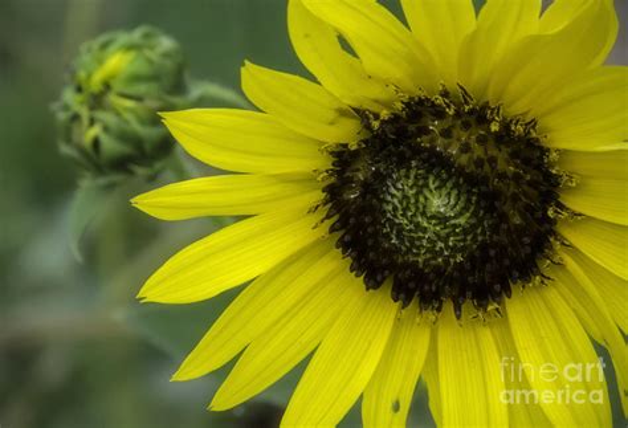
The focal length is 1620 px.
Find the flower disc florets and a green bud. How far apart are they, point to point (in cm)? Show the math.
Flower disc florets: at (444, 200), depth ≈ 26.0 cm
Green bud: at (122, 102), depth ≈ 28.1 cm
Gap in the image plane ≈ 5.7 cm
Depth gap = 28.1 − 26.0 = 2.1 cm
Total distance = √(gap in the image plane² + depth gap²) = √(5.7² + 2.1²) = 6.1 cm
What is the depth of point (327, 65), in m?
0.248
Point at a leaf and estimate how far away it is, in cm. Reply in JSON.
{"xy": [88, 208], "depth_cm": 28.8}
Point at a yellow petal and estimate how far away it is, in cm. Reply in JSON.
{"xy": [229, 195], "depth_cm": 25.8}
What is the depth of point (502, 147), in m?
0.259
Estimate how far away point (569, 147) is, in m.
0.251
